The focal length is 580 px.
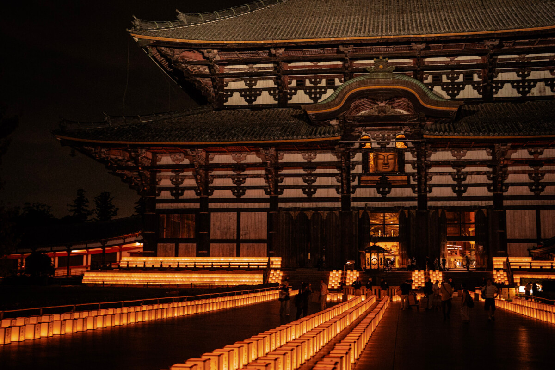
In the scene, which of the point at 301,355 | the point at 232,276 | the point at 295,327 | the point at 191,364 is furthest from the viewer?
the point at 232,276

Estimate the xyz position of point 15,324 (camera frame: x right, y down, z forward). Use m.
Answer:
(-5.89, 3.14, 13.02)

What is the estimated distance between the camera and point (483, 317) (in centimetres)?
1966

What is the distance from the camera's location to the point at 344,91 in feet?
98.8

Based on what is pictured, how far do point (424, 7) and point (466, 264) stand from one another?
1694cm

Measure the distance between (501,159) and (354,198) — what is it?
319 inches

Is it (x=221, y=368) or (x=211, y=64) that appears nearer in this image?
(x=221, y=368)

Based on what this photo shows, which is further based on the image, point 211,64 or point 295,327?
point 211,64

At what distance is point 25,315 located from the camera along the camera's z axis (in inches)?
551

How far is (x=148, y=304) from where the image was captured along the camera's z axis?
765 inches

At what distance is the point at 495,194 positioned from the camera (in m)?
31.4

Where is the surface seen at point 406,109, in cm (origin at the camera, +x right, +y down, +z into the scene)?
(698, -406, 3120)

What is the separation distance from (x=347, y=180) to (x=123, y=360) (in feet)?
75.6

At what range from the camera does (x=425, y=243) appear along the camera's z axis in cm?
3045

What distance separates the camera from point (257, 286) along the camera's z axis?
89.2 feet

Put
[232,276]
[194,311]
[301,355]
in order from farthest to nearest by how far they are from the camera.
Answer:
[232,276] → [194,311] → [301,355]

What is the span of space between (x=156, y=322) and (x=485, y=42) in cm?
2502

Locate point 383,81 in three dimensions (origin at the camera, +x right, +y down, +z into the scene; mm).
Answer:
(5422, -5304, 29656)

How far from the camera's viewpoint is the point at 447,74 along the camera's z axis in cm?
3384

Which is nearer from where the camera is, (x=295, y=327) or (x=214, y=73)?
(x=295, y=327)

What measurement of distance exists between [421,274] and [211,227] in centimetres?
1242

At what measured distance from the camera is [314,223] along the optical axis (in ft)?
108

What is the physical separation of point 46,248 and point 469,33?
129 feet
